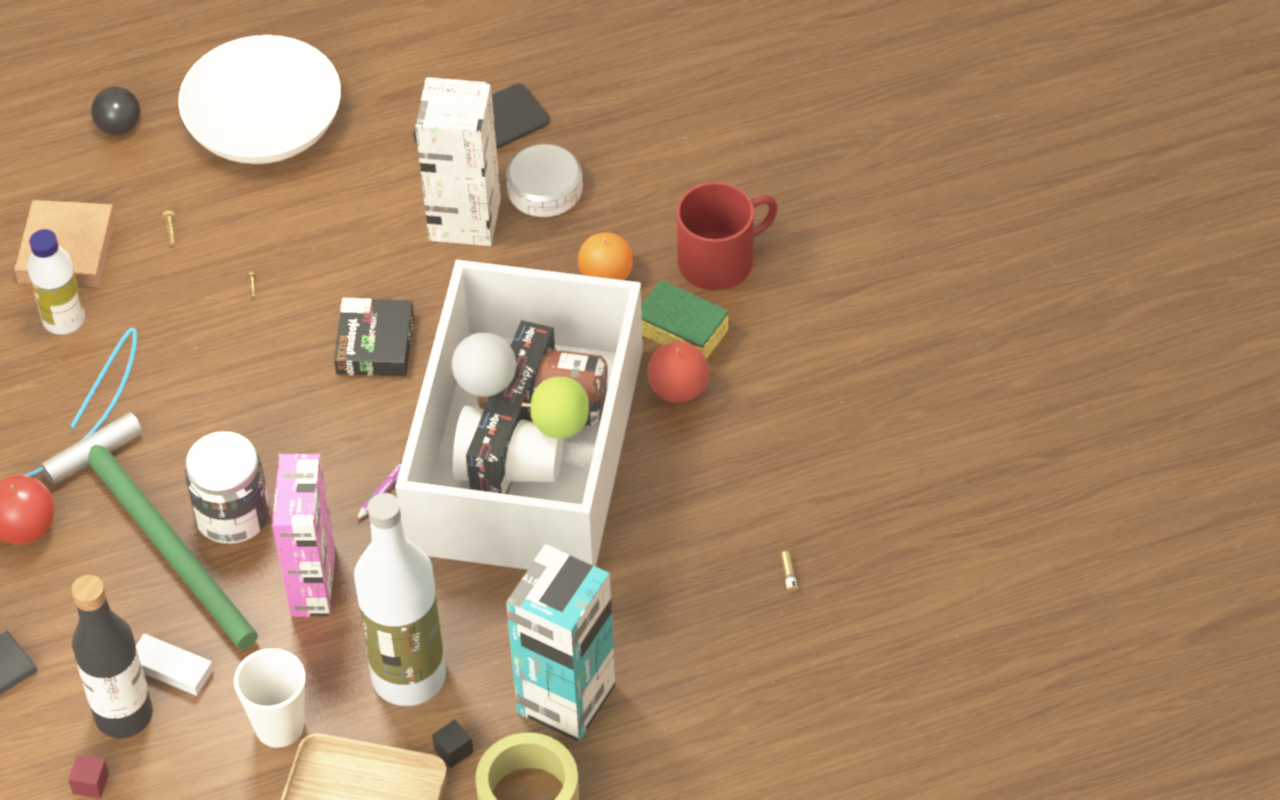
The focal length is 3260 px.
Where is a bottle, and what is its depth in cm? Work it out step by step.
Location: (109, 663)
Opposite edges: (77, 665), (136, 647)
Size in the image = sqrt((136 - 77)^2 + (665 - 647)^2) = 62 px
Actual size ≈ 6.0 cm
Distance = focal length * actual size / size in the image = 3260 * 6.0 / 62 = 315.5 cm
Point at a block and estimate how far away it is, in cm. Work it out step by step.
Location: (173, 664)
Opposite edges: (138, 651), (206, 679)
Size in the image = sqrt((206 - 138)^2 + (679 - 651)^2) = 74 px
Actual size ≈ 7.8 cm
Distance = focal length * actual size / size in the image = 3260 * 7.8 / 74 = 343.6 cm
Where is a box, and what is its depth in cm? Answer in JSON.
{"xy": [73, 236], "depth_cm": 364.5}
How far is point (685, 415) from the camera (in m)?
3.511
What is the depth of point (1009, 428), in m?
3.491
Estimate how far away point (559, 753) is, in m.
3.210
